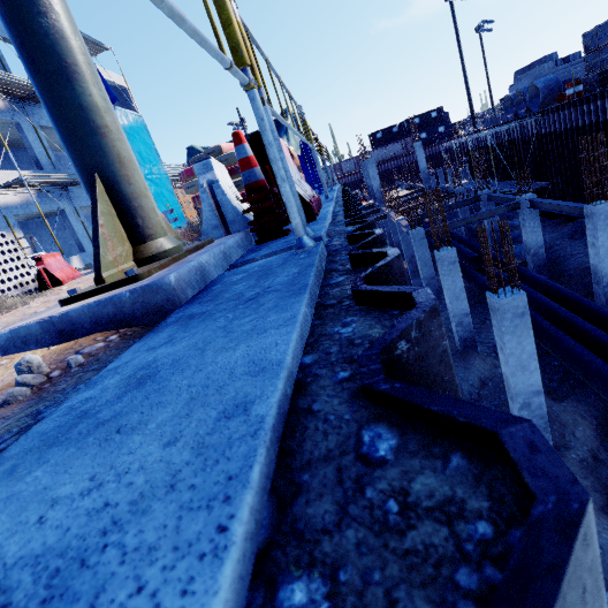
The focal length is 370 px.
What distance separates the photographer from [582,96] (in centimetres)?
1843

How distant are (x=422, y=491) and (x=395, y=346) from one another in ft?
1.02

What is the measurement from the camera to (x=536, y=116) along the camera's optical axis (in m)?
21.4

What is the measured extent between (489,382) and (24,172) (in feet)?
66.9

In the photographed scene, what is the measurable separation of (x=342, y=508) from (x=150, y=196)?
7.54 ft

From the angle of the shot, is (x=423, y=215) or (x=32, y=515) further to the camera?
(x=423, y=215)

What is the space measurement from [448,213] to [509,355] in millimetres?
25589

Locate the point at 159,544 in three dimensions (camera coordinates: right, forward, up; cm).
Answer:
(-15, 40, -25)

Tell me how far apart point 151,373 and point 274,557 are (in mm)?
626

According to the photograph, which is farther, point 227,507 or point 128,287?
point 128,287

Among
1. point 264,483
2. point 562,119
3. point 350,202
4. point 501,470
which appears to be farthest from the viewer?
point 562,119

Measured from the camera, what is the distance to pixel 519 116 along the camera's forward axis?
24820mm

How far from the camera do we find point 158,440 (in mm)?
594

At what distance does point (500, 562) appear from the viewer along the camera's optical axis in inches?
12.2

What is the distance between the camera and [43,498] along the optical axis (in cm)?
55

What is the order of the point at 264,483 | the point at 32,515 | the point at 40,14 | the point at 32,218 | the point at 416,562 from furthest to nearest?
the point at 32,218
the point at 40,14
the point at 32,515
the point at 264,483
the point at 416,562

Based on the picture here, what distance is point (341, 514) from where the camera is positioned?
1.33 ft

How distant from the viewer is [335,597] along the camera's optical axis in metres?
0.33

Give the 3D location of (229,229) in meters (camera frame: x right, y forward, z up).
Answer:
(-0.69, 3.45, 0.70)

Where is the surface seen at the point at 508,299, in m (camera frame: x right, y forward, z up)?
(4.36, 7.79, 0.10)

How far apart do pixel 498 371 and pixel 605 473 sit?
4.48m

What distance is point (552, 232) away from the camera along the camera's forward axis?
836 inches

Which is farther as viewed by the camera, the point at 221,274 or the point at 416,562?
the point at 221,274
